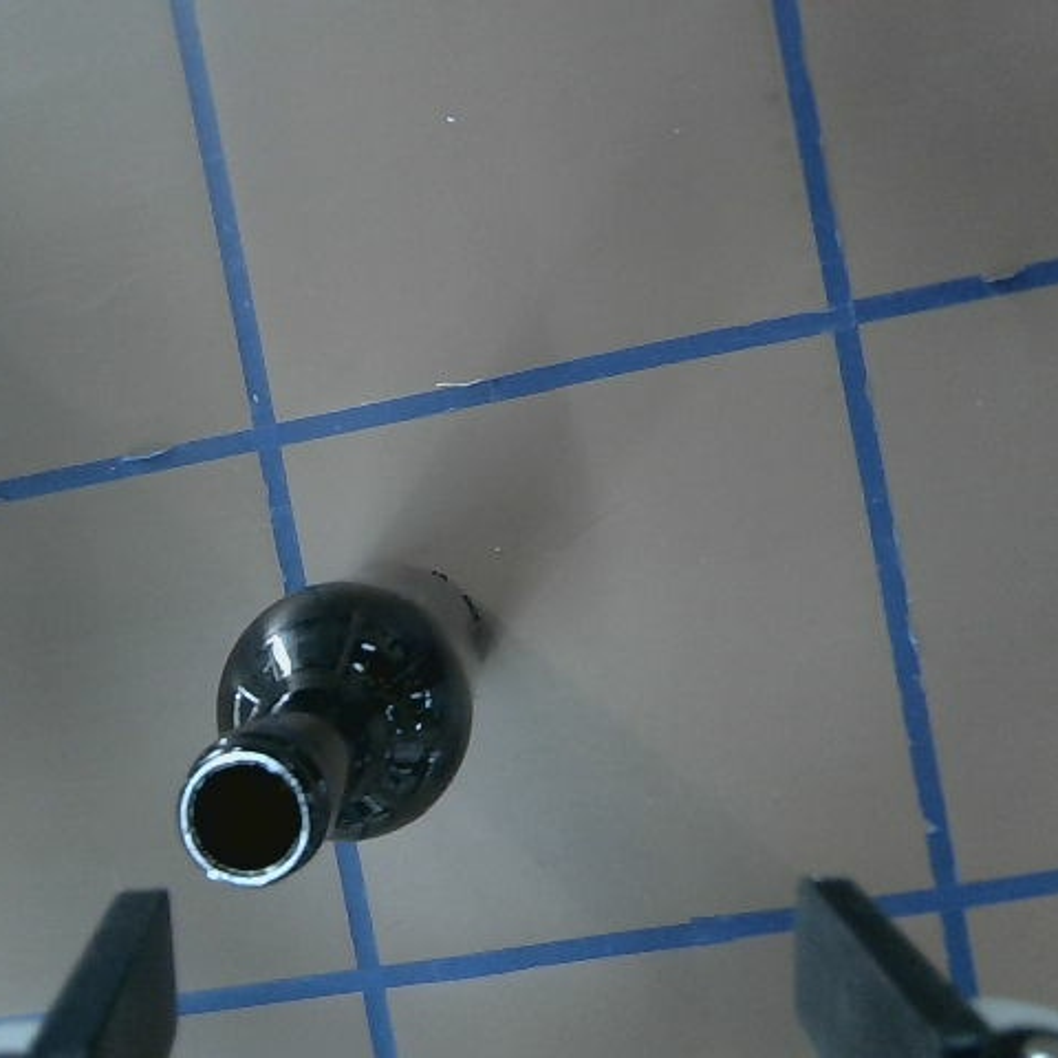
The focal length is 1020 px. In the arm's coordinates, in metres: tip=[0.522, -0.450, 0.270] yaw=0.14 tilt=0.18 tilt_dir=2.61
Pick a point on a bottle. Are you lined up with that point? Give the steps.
Bottle: at (344, 684)
Going straight down, the gripper lands at: (523, 678)
Gap right in the picture: about -0.041 m
Gap up in the picture: about 0.021 m
Picture right, in the arm's axes = (cos(yaw), sin(yaw)) = (cos(0.14), sin(0.14)) = (0.990, 0.140)
Picture up, in the arm's axes = (-sin(yaw), cos(yaw)) = (-0.140, 0.990)
Move = gap right * picture right + gap up * picture up = -0.041 * (0.990, 0.140) + 0.021 * (-0.140, 0.990) = (-0.044, 0.015) m
New position = tip + move = (0.522, -0.450) + (-0.044, 0.015) = (0.478, -0.435) m
Distance to move = sqrt((-0.044)^2 + 0.015^2) = 0.046 m
Lined up (within 0.02 m)? 0.046 >= 0.02, so no
